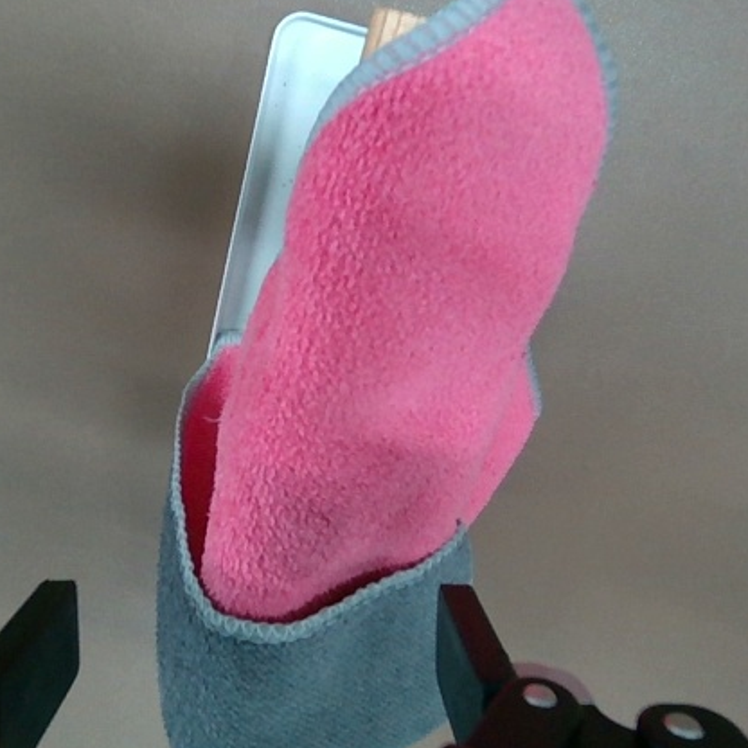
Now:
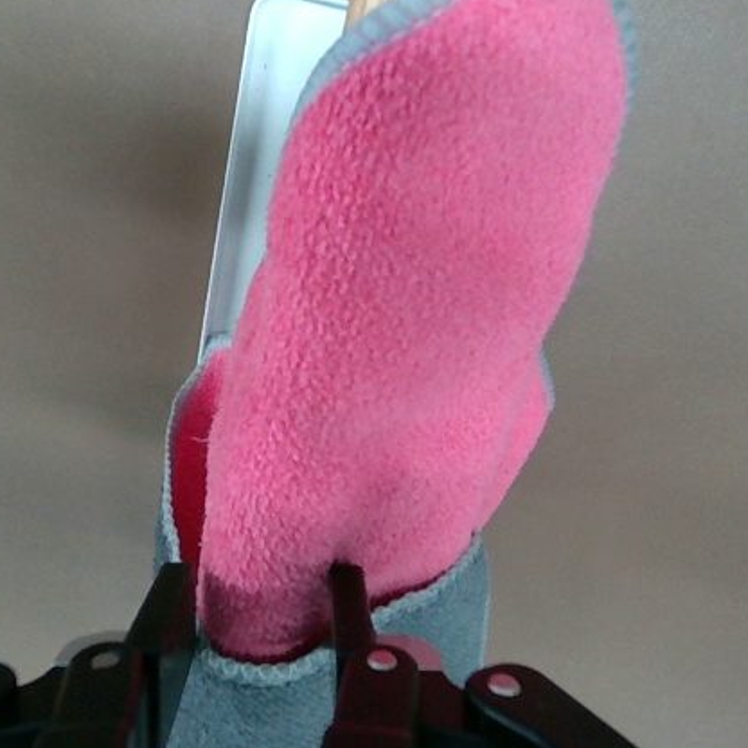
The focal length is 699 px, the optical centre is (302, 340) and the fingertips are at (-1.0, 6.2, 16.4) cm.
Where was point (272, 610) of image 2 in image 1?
[272, 574]
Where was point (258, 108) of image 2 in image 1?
[276, 123]
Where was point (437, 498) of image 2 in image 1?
[426, 482]
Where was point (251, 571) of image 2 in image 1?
[256, 537]
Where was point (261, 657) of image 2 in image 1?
[260, 617]
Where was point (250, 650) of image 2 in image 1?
[251, 609]
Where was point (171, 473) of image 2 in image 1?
[181, 455]
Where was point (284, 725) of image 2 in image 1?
[278, 684]
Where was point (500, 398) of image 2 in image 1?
[487, 393]
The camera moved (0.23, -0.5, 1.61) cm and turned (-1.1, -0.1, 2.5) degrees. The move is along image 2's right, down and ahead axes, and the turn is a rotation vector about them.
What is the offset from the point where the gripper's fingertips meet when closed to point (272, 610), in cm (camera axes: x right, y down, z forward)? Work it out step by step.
Match in image 1: (272, 574)
Lens distortion: small
Corrected for the turn = (272, 574) rotated by (1.1, 0.1, -2.5) degrees = (283, 560)
Shift in y = 560 - 610 = -50 px
Pixels from centre = 560 - 340 = 220 px
Depth = (focal length * move down - pixels from centre * move ahead) / shift = (699 * (-0.5) - 220 * 1.61) / (-50) = (-349.5 - 354.2) / (-50) = -703.7 / (-50) = 14.1 cm
Right of the camera = (x - centre x) * depth / focal length = (272 - 302) * 14.1 / 699 = -0.6 cm
Down from the camera = (y - centre y) * depth / focal length = (610 - 340) * 14.1 / 699 = 5.4 cm
From the fingertips = (right, down, depth) - fingertips = (-0.6, 5.4, 14.1) - (-1.0, 6.2, 16.4) = (0.4, -0.8, -2.3) cm
Between the fingers? yes
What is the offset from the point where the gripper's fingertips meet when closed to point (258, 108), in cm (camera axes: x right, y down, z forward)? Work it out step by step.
Match in image 1: (276, 123)
Lens distortion: small
Corrected for the turn = (276, 123) rotated by (1.1, 0.1, -2.5) degrees = (267, 110)
Shift in x = 267 - 258 = 9 px, too small to triangulate
Depth by eye ~ 23.5 cm
Right of the camera = (x - centre x) * depth / focal length = (258 - 302) * 23.5 / 699 = -1.5 cm
Down from the camera = (y - centre y) * depth / focal length = (108 - 340) * 23.5 / 699 = -7.8 cm
From the fingertips = (right, down, depth) - fingertips = (-1.5, -7.8, 23.5) - (-1.0, 6.2, 16.4) = (-0.5, -14.0, 7.1) cm
Between the fingers? no
